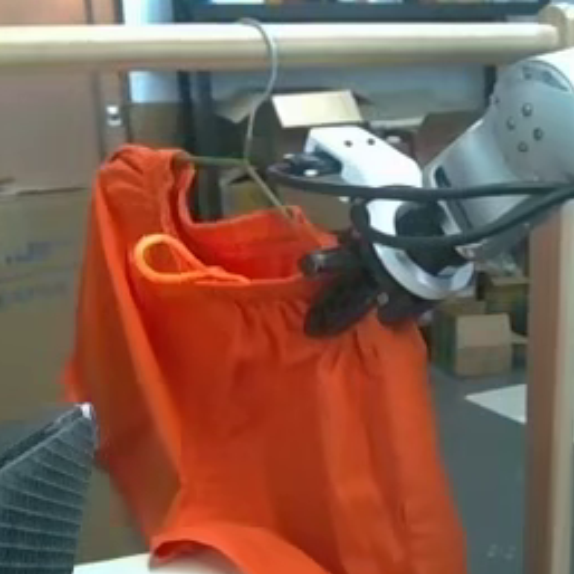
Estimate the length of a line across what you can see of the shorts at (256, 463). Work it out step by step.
True size ~ 20.5 cm
Opposite edges: (157, 563), (394, 326)
Size in the image = sqrt((394 - 157)**2 + (563 - 326)**2) = 335 px
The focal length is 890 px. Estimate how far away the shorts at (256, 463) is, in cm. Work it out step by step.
Depth = focal length * true size / size in the image = 890 * 20.5 / 335 = 54.5 cm
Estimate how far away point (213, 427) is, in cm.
57.0
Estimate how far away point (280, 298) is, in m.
0.527
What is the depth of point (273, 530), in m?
0.578
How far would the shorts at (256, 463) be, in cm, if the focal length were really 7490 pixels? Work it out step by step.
Depth = focal length * true size / size in the image = 7490 * 20.5 / 335 = 458.3 cm
